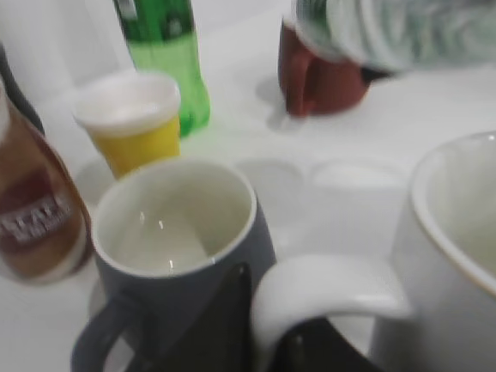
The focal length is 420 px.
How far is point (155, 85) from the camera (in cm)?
31.8
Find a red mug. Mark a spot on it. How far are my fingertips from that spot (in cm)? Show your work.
Where the fingertips would meet: at (259, 307), depth ≈ 12.0 cm
Red mug: at (319, 87), depth ≈ 37.5 cm
Forward = object depth - fingertip depth = 37.5 - 12.0 = 25.5 cm
Right of the fingertips ≈ 5.9 cm
Down from the fingertips ≈ -12.0 cm
Total distance = sqrt(forward^2 + right^2 + down^2) = sqrt(25.5^2 + 5.9^2 + (-12.0)^2) = 28.8 cm
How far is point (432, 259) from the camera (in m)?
0.074
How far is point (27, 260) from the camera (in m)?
0.251
